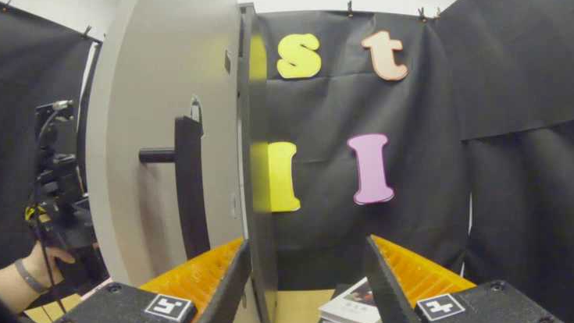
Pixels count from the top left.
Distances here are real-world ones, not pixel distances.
The point at x=449, y=190 and the point at x=281, y=221 sit about 58.6 cm from each other.
The point at x=281, y=221 lies at roughly 81.1 cm from the camera.
The depth of the point at x=427, y=32 is 73.0 cm.
